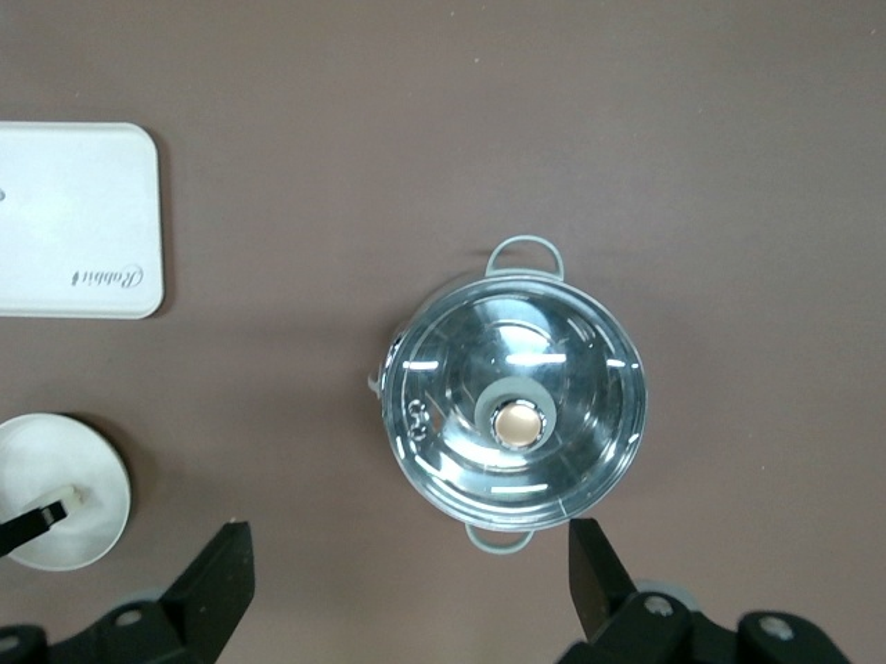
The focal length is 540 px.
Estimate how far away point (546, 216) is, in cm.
59.7
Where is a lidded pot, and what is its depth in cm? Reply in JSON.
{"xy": [512, 415], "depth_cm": 44.1}
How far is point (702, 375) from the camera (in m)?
0.613
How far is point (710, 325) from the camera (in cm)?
60.5
